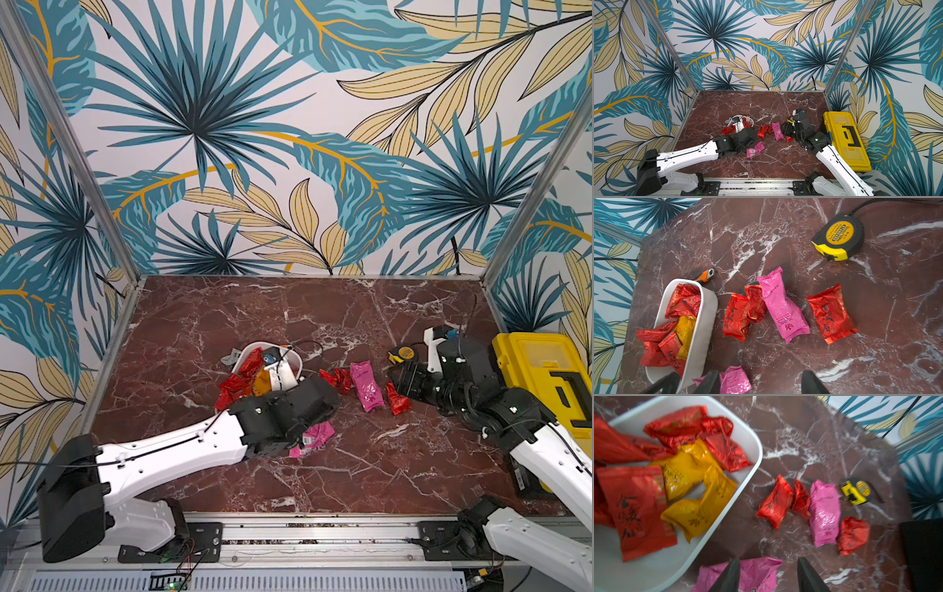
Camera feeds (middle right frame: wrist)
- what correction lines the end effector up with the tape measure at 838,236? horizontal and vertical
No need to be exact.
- 5 inches to the right, then 2 inches up.
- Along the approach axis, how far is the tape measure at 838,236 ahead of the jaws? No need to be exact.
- Approx. 8 inches.
